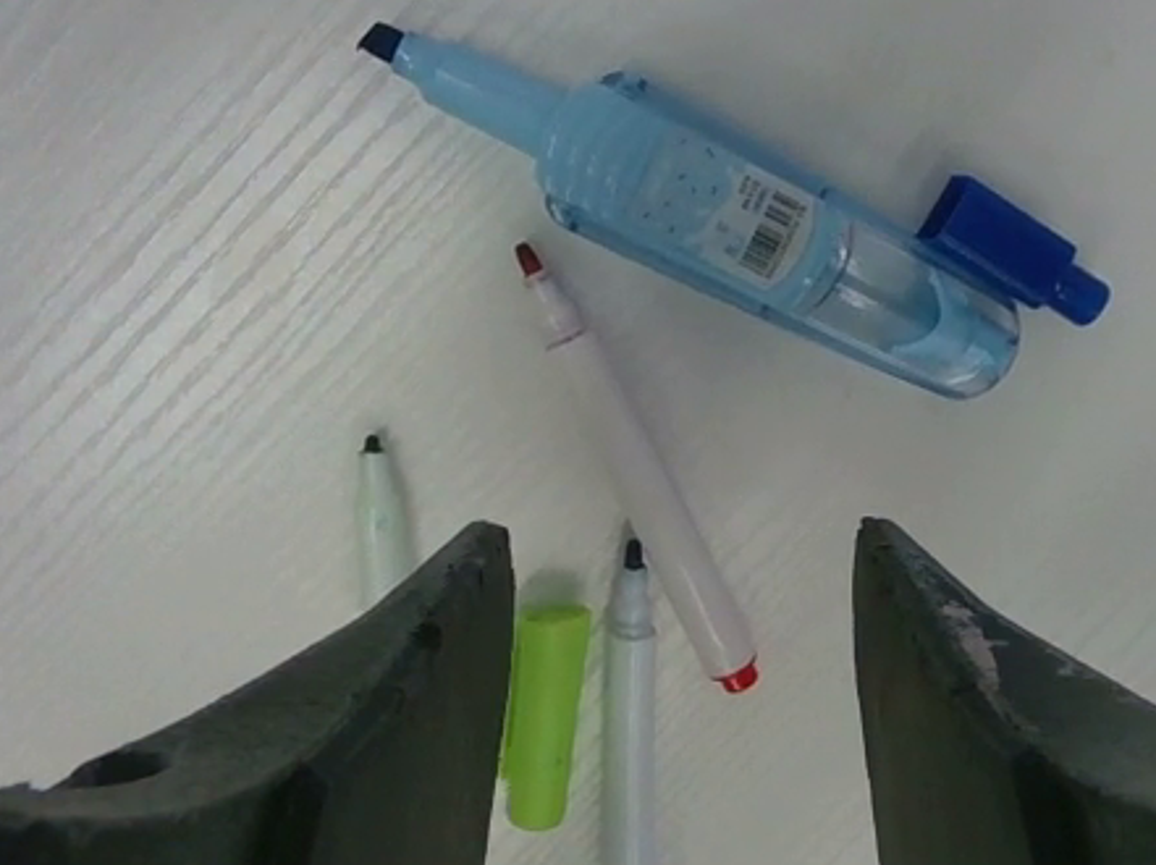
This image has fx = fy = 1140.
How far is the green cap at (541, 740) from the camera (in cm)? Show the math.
Real span ≈ 4.3 cm
Edge pixels: (532, 830), (556, 600)
Apparent span = √((556 − 532)² + (830 − 600)²) = 231 px
Distance from the camera = focal length × real span ÷ apparent span = 1140 × 4.3 ÷ 231 = 21.2 cm
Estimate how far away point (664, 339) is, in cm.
19.5
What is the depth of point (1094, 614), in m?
0.217
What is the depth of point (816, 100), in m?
0.189
